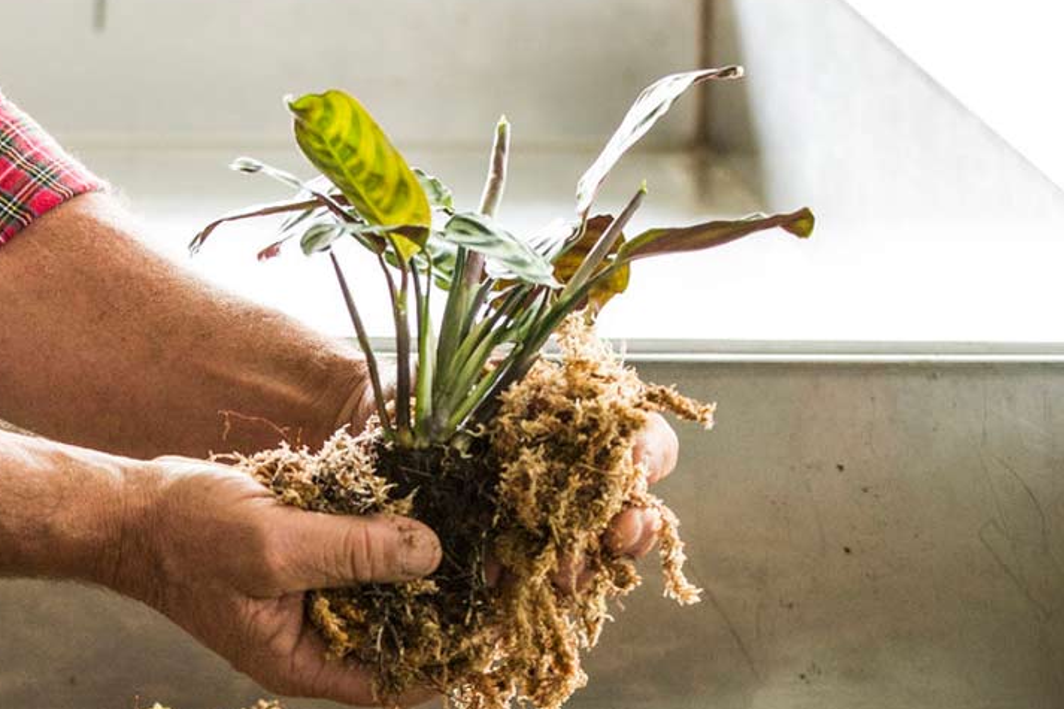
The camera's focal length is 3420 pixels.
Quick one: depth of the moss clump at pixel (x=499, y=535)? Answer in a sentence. From the viewpoint of this photo, the moss clump at pixel (x=499, y=535) is 1.49 m away.
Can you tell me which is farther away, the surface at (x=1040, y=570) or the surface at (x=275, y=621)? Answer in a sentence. Checking the surface at (x=1040, y=570) against the surface at (x=275, y=621), the farther from the camera turns out to be the surface at (x=1040, y=570).
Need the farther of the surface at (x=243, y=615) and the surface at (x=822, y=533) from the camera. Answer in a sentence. Comparing the surface at (x=822, y=533) and the surface at (x=243, y=615), the more distant object is the surface at (x=822, y=533).
